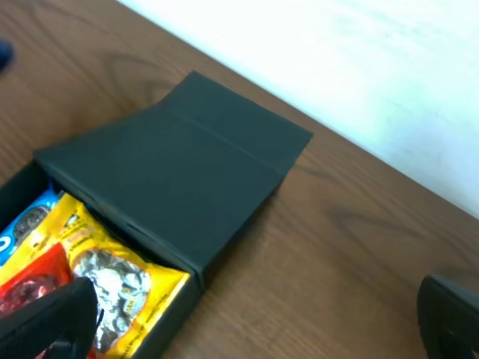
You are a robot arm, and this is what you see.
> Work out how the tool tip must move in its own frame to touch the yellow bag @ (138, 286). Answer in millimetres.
left: 99 mm, down: 128 mm, forward: 149 mm
